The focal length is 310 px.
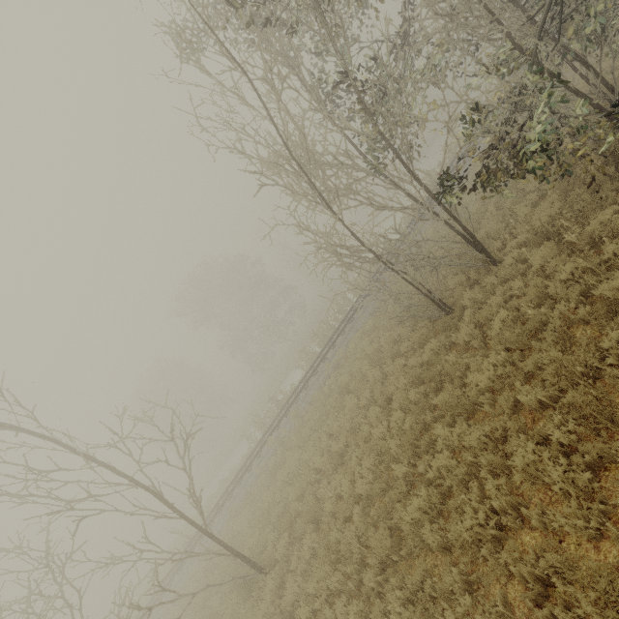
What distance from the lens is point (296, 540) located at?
1000cm

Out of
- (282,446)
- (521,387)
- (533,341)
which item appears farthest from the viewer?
(282,446)

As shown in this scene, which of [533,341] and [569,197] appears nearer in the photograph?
[533,341]

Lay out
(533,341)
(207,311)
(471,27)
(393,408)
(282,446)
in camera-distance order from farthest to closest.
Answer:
(207,311) > (282,446) > (393,408) > (471,27) > (533,341)

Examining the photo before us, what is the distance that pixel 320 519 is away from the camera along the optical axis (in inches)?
354

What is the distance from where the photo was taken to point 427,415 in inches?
296

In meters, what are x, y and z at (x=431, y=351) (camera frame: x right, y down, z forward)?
(3.43, 1.18, 8.67)

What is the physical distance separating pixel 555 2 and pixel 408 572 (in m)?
12.0

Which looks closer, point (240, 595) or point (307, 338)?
point (240, 595)

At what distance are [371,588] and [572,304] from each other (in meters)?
6.51

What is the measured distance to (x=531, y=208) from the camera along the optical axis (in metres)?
8.57

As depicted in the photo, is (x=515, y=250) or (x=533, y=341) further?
(x=515, y=250)

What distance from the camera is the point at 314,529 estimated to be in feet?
29.7

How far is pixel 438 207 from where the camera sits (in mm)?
18391

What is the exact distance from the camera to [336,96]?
9.16 metres

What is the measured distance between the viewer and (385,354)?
12.1 metres

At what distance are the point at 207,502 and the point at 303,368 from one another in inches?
555

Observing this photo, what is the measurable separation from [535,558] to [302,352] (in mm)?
21595

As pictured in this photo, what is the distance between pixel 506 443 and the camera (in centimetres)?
550

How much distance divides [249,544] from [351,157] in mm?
14058
